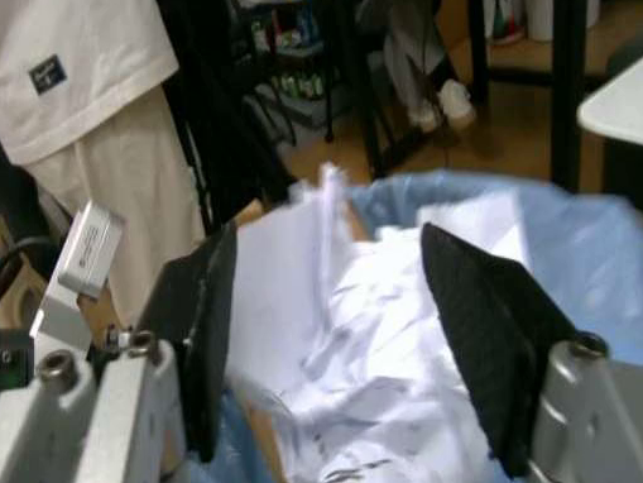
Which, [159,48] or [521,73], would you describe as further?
[521,73]

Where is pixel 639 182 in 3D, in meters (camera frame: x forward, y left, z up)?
(0.291, -0.213, 0.029)

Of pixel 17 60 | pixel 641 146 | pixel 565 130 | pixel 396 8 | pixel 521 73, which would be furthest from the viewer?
pixel 521 73

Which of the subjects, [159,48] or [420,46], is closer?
[159,48]

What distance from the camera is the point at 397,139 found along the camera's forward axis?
204.2 centimetres

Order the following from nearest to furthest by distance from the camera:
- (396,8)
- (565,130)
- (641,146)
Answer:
(641,146), (565,130), (396,8)

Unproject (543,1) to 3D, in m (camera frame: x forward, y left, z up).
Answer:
(2.272, -1.177, 0.954)

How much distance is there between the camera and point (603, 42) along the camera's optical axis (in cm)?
223.1

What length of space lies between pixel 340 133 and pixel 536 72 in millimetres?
1009

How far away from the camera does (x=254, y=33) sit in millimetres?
2805

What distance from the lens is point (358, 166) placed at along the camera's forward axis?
2089mm

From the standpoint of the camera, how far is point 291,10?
8.261 ft

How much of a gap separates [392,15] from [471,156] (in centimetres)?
60.4

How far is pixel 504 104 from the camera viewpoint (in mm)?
2102

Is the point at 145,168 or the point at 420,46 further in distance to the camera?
the point at 420,46

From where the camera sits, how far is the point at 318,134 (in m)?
2.53

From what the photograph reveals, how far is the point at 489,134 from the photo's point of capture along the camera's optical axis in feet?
6.45

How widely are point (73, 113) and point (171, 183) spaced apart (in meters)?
0.17

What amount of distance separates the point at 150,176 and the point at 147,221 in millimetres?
60

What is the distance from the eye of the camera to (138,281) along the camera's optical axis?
2.313 feet

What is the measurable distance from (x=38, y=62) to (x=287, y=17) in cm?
224.9

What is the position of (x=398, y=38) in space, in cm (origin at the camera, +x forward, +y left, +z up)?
(169.3, -30.8, 61.7)

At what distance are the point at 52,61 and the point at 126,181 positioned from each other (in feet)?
0.55
